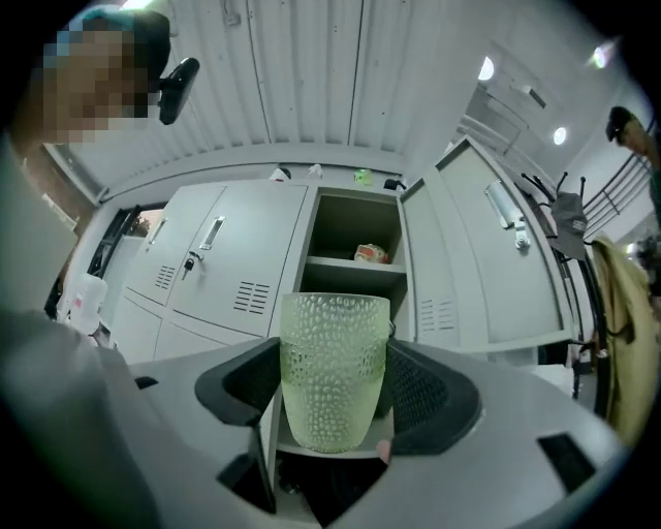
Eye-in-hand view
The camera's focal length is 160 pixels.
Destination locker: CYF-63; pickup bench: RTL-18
How far is the spot at [315, 145] from the cup at [334, 358]? Use meters.
1.617
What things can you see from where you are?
I can see a textured green cup, grey lockers, a set of keys, a small red and white item on a shelf, a tan cloth and people at the edges.
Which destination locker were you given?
CYF-63
Is the open locker at [352, 231] more in the foreground than the spot at [315, 145]? Write 1 for yes and 0 for no.
1
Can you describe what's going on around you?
I'm holding a pale green, bumpy-textured cup between my black gripper fingers in front of some light grey metal lockers. One locker is open, with a small red and white item on its shelf. There are people at the left and right edges of the view, and a tan cloth hangs on the right.
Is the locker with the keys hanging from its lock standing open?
No, it's closed.
